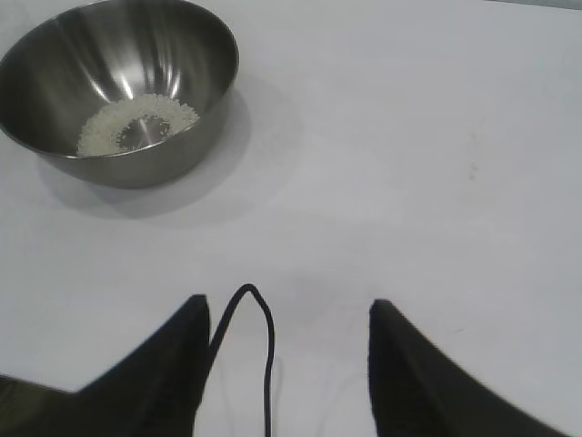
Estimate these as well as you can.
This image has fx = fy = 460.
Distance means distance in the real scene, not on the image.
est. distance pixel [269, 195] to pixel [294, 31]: 22.2 cm
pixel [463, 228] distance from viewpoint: 35.7 cm
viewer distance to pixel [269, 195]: 38.5 cm
